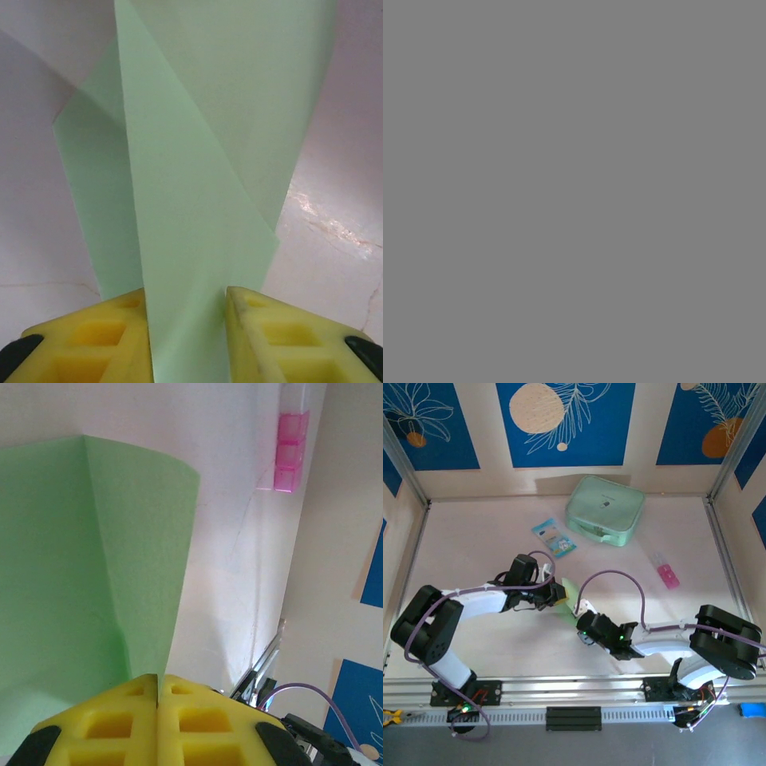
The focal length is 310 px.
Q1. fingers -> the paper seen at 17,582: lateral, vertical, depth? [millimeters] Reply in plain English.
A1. 54 mm to the left, 17 mm up and 38 mm forward, relative to the hand.

